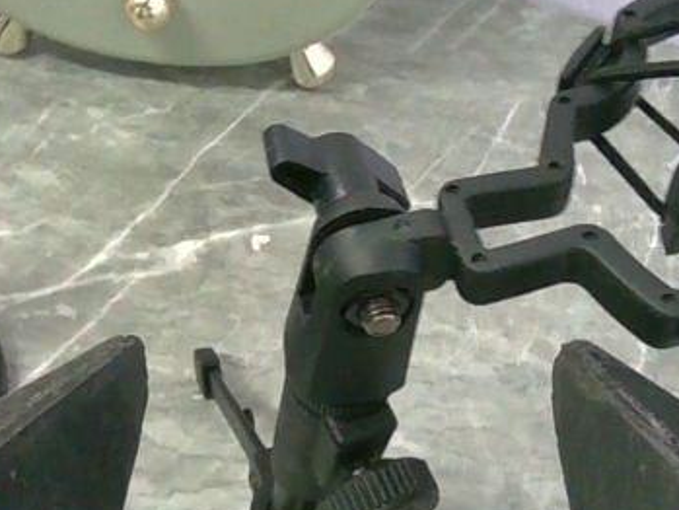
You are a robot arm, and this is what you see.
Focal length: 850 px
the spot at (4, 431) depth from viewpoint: 10.1 cm
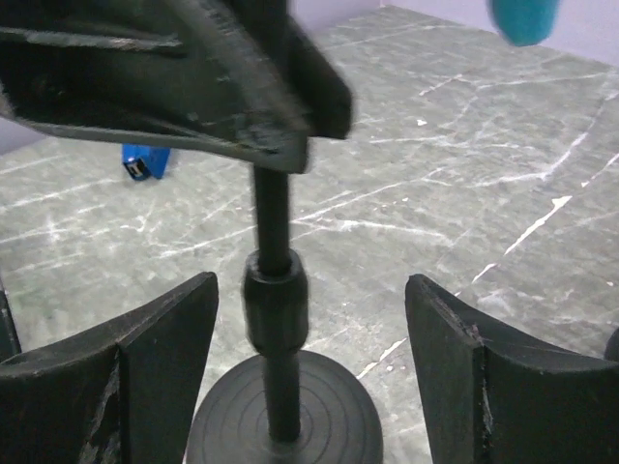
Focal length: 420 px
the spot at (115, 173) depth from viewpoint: 47.4 cm
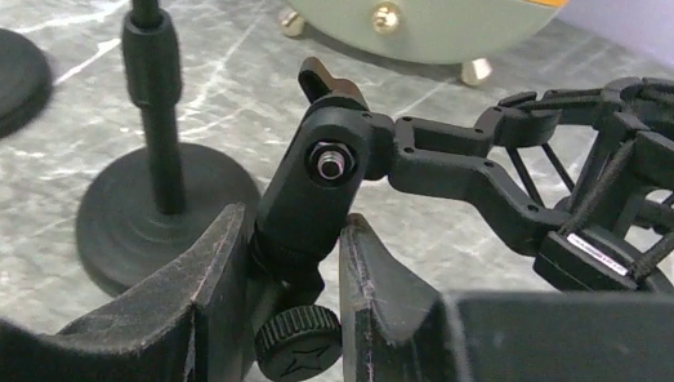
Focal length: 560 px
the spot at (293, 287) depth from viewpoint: 14.6 cm
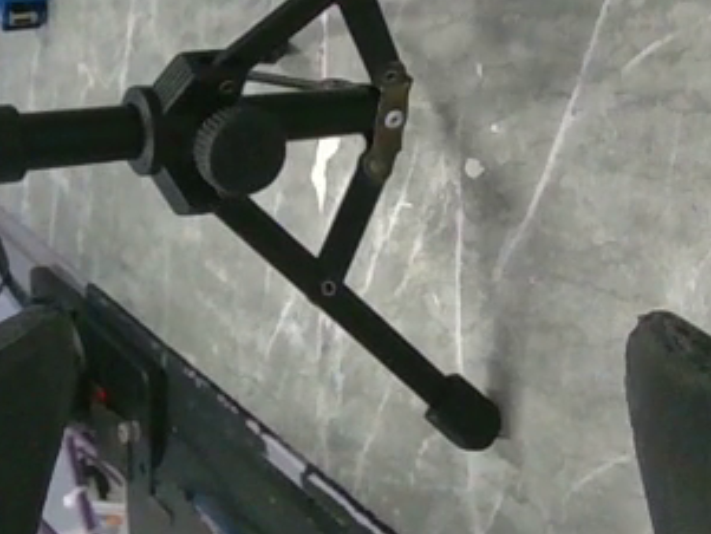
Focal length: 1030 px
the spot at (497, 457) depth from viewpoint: 30.6 cm
